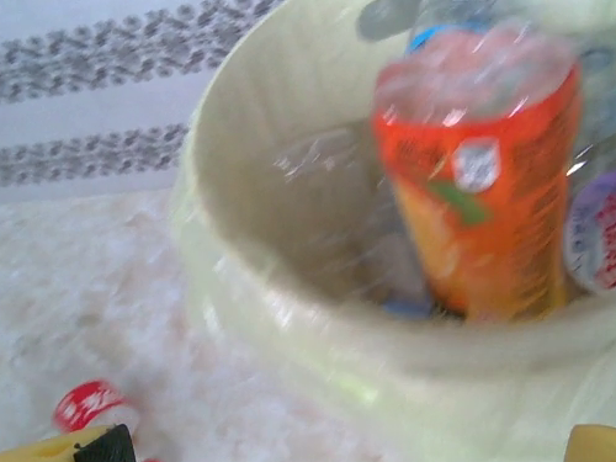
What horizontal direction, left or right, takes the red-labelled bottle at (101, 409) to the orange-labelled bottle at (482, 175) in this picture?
right
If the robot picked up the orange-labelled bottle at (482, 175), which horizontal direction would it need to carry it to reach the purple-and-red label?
right
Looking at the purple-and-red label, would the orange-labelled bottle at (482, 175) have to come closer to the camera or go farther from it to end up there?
farther
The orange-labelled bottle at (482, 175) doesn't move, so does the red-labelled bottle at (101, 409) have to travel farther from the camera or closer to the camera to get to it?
closer
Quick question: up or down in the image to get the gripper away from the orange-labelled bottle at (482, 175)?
down
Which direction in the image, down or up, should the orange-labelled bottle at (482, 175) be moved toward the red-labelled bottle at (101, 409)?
down
